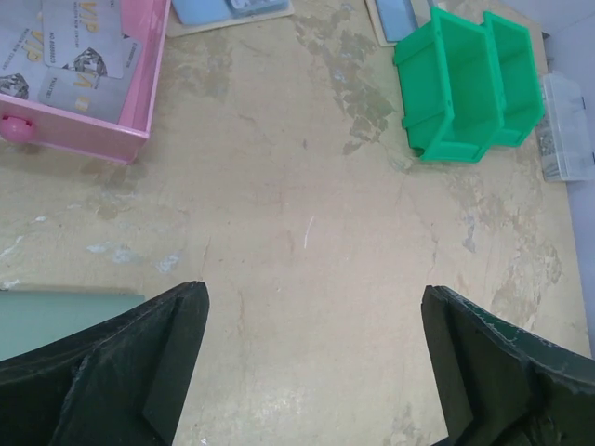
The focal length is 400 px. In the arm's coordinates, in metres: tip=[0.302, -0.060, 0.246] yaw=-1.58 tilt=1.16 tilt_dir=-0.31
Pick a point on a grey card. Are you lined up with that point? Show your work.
Grey card: at (84, 34)
Where the gripper would land if lowered straight down: (163, 304)
Offset right in the picture: about -0.087 m
Offset up in the picture: about 0.210 m
Picture right, in the arm's axes = (cos(yaw), sin(yaw)) = (cos(-1.58), sin(-1.58)) = (-0.009, -1.000)
Picture up, in the arm's axes = (-sin(yaw), cos(yaw)) = (1.000, -0.009)
Move = offset right * picture right + offset up * picture up = -0.087 * (-0.009, -1.000) + 0.210 * (1.000, -0.009) = (0.211, 0.085) m
New position = tip + move = (0.302, -0.060) + (0.211, 0.085) = (0.513, 0.025) m
Distance to move = sqrt(0.211^2 + 0.085^2) = 0.227 m
Lined up (within 0.02 m)? 0.227 >= 0.02, so no
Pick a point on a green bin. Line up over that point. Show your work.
Green bin: at (440, 70)
Where the gripper would land if lowered straight down: (163, 304)
Offset right in the picture: about 0.270 m
Offset up in the picture: about 0.284 m
Picture right, in the arm's axes = (cos(yaw), sin(yaw)) = (cos(-1.58), sin(-1.58)) = (-0.009, -1.000)
Picture up, in the arm's axes = (-sin(yaw), cos(yaw)) = (1.000, -0.009)
Move = offset right * picture right + offset up * picture up = 0.270 * (-0.009, -1.000) + 0.284 * (1.000, -0.009) = (0.282, -0.273) m
New position = tip + move = (0.302, -0.060) + (0.282, -0.273) = (0.584, -0.333) m
Distance to move = sqrt(0.282^2 + (-0.273)^2) = 0.392 m
Lined up before the move (within 0.02 m)? 0.392 >= 0.02, so no
